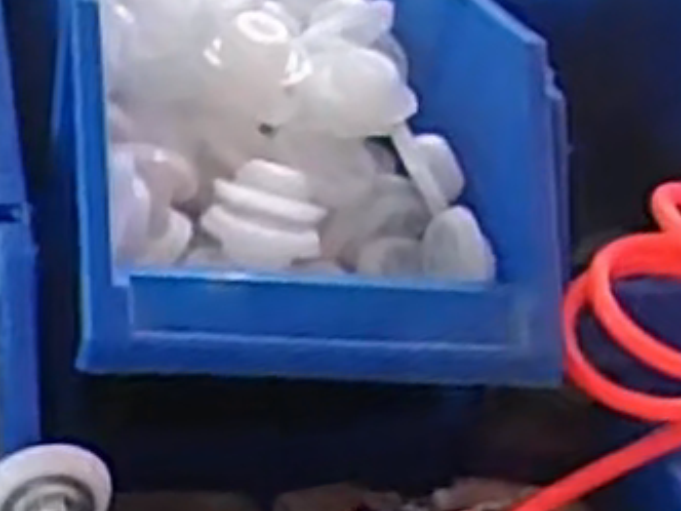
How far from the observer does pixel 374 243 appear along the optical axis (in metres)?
0.651

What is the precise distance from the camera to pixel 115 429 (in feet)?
2.199

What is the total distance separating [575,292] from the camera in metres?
0.629

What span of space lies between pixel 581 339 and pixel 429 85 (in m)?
0.145

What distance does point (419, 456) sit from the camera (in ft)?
2.165

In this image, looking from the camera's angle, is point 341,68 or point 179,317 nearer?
point 179,317

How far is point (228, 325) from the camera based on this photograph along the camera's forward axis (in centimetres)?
55.1

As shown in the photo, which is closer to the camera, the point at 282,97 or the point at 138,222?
the point at 138,222

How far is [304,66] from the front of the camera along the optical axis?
2.115ft

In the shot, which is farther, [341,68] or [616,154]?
[616,154]

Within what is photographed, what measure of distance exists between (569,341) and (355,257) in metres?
0.097

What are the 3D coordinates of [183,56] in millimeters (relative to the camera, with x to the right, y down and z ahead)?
(-67, -85, 624)

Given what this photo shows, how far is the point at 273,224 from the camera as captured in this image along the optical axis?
23.73 inches

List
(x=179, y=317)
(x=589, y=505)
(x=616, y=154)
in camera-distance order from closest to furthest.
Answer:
1. (x=179, y=317)
2. (x=589, y=505)
3. (x=616, y=154)

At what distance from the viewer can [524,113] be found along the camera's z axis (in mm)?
617

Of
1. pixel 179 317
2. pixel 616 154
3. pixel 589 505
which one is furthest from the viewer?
pixel 616 154

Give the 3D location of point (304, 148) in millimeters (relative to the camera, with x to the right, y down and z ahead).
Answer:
(-16, -48, 658)

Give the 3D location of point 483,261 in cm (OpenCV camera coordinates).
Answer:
(5.8, 0.3, 61.1)

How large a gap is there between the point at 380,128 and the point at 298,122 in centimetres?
3.8

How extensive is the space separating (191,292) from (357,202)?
12.6 centimetres

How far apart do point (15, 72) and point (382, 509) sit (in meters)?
0.248

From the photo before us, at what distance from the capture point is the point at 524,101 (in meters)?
0.617

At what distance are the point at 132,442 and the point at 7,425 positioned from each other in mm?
128
